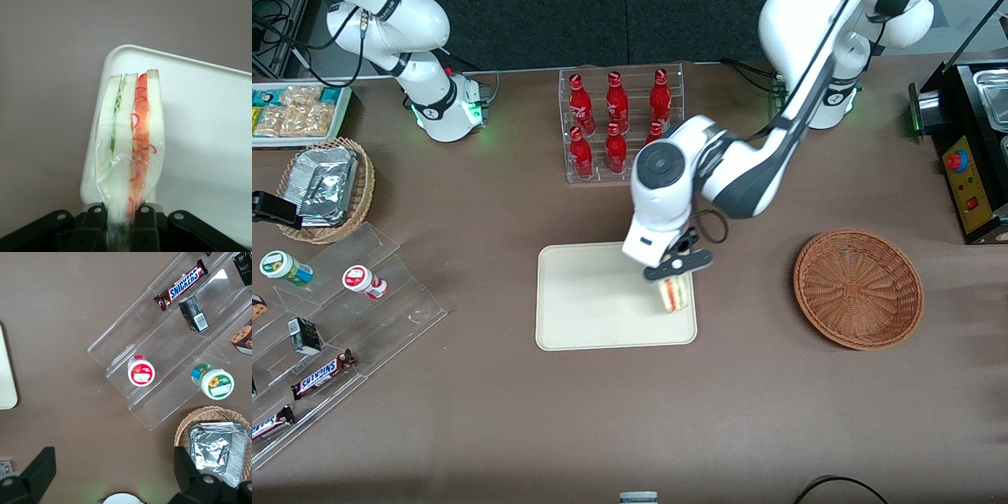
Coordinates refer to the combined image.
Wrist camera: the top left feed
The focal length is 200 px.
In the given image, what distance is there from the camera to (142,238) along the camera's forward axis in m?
0.09

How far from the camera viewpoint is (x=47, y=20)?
12.57 inches

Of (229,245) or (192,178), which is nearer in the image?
(229,245)

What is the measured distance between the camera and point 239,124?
0.30 meters

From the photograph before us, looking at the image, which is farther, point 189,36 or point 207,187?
point 207,187

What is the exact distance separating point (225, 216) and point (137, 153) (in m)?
0.27

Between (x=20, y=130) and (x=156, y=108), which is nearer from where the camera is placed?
(x=156, y=108)

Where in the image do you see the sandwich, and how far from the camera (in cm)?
(130, 158), 14.2 cm

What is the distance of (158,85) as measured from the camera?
0.18 meters

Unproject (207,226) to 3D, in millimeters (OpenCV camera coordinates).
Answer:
(40, 50, 97)

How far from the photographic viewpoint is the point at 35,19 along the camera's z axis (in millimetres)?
321

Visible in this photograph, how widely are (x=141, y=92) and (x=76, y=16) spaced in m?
0.20

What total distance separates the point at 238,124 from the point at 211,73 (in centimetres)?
8.8

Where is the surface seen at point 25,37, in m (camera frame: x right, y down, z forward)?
(-0.155, -0.136, 0.327)

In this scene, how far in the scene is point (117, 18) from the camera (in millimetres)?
305

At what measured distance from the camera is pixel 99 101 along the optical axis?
32.2 centimetres

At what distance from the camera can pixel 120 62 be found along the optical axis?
0.31 m
